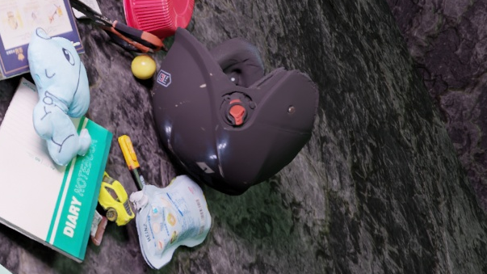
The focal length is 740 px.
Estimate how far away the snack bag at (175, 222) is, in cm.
106.5
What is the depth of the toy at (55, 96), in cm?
93.0
